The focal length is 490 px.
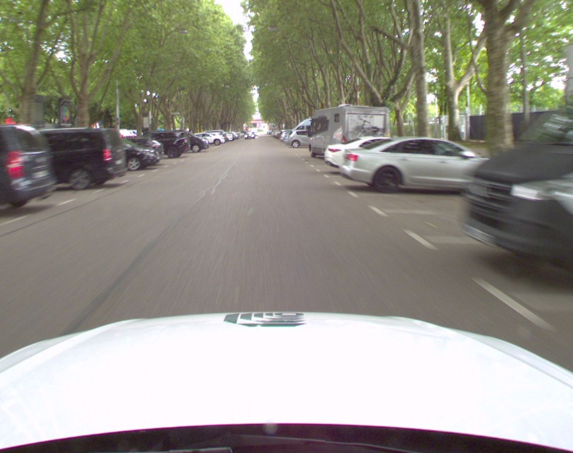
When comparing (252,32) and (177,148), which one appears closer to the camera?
(177,148)

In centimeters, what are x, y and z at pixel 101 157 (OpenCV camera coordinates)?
(-568, -203, 1445)

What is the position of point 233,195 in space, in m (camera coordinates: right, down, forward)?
(-1.33, -0.77, 11.97)

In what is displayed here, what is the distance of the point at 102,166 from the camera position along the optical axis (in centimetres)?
1447

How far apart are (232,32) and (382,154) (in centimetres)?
5939

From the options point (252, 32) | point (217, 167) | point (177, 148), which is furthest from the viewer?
point (252, 32)

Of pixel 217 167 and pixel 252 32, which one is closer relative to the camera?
pixel 217 167

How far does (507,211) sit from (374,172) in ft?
25.1

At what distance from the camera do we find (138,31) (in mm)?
40458

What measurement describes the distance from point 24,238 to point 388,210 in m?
6.42

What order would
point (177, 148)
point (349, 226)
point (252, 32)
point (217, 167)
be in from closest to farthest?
point (349, 226)
point (217, 167)
point (177, 148)
point (252, 32)

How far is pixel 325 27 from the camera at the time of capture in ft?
123

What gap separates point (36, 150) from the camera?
10314 mm

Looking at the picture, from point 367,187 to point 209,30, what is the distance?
31869 millimetres

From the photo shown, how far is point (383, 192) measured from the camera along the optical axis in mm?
12484

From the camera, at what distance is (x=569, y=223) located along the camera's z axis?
481cm

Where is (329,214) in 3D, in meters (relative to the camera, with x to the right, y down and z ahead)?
(0.76, -0.24, 9.13)

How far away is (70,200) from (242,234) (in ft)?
22.2

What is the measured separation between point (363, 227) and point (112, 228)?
4.08 metres

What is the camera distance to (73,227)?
833 centimetres

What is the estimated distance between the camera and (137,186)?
600 inches

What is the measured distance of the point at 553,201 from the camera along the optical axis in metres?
4.84

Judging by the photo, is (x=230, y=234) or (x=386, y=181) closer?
(x=230, y=234)
